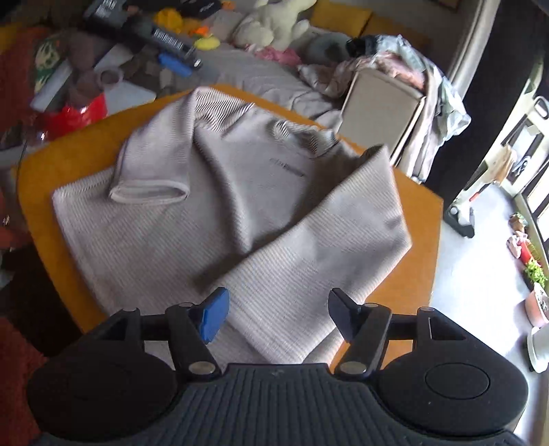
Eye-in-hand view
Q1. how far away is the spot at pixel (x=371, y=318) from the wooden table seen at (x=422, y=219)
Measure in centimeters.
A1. 36.7 cm

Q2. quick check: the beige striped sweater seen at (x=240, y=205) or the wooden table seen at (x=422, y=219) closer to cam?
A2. The beige striped sweater

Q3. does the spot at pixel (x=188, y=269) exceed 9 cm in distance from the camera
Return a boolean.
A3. True

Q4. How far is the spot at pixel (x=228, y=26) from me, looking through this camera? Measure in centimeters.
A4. 145.9 cm

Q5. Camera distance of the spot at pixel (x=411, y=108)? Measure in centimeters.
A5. 65.9 cm

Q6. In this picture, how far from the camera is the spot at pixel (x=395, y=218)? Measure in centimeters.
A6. 29.9 cm

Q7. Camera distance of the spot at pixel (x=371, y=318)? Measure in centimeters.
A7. 8.4 cm

